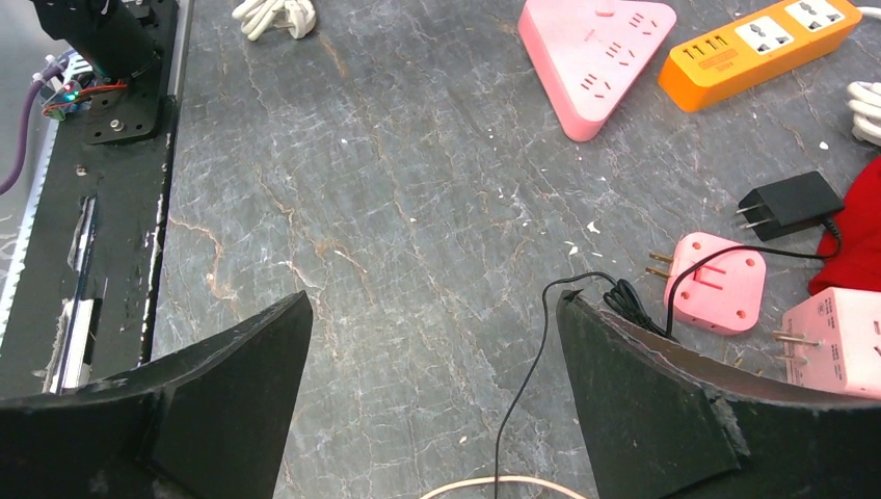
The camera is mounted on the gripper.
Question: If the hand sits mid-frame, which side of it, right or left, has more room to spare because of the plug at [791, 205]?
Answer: left

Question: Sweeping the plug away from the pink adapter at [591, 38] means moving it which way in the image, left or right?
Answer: right

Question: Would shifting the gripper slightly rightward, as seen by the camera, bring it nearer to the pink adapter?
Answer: yes

